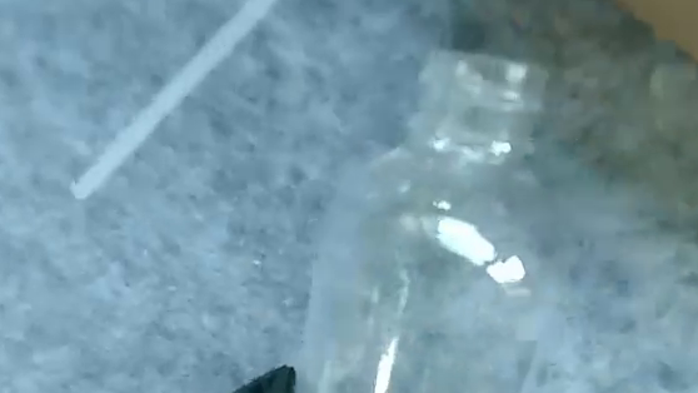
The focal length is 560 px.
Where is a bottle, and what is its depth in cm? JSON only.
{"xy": [417, 367], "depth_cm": 12.6}
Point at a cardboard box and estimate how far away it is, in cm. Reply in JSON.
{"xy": [689, 11], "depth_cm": 8.5}
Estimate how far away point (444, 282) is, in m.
0.119
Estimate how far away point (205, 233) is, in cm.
11.8
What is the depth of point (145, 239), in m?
0.119
